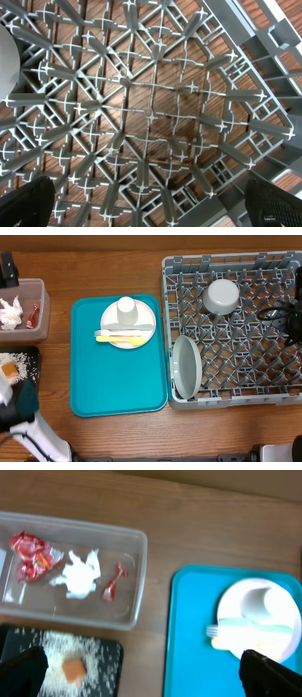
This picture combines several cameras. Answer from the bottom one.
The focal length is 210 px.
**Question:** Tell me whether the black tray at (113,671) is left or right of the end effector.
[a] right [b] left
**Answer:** [b] left

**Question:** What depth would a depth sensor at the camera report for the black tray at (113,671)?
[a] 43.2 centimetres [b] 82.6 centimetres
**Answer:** [a] 43.2 centimetres

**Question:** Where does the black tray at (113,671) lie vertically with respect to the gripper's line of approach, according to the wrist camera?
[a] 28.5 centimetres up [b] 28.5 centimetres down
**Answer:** [b] 28.5 centimetres down

